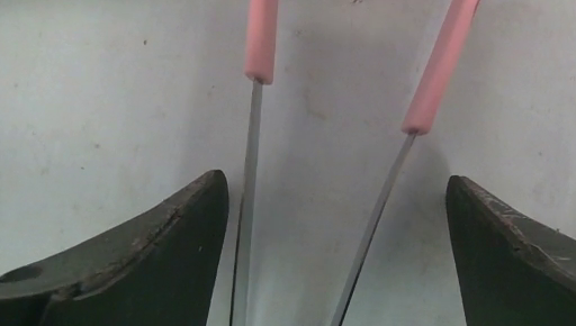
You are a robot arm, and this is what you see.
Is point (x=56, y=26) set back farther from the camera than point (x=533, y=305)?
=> yes
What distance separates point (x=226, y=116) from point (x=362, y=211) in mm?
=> around 54 millimeters
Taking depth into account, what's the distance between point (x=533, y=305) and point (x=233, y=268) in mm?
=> around 96 millimeters
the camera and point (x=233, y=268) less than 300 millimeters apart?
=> yes
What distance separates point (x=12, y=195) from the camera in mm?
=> around 166 millimeters
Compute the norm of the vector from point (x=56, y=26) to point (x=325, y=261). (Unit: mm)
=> around 120 millimeters
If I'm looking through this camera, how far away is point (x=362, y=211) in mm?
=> around 153 millimeters
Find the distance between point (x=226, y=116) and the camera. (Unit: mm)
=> around 161 millimeters
